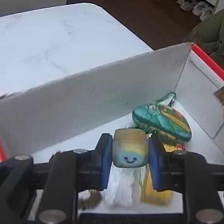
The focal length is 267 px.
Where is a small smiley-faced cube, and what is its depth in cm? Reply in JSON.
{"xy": [129, 149], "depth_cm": 14.4}
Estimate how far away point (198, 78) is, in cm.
37.0
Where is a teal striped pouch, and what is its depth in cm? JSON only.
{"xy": [163, 124], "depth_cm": 32.9}
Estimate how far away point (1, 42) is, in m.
0.446
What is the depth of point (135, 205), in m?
0.289
